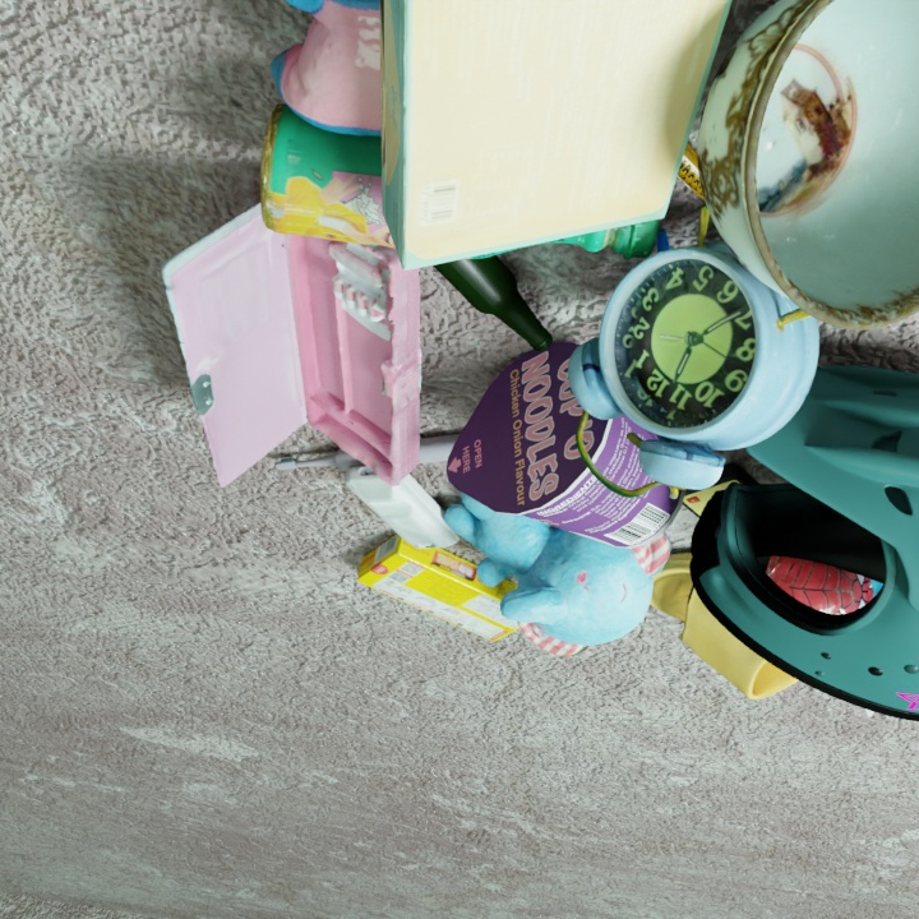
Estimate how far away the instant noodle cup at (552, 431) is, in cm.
80.2
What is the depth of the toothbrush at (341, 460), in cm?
89.8
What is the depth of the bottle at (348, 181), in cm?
63.4
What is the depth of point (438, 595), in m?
1.042
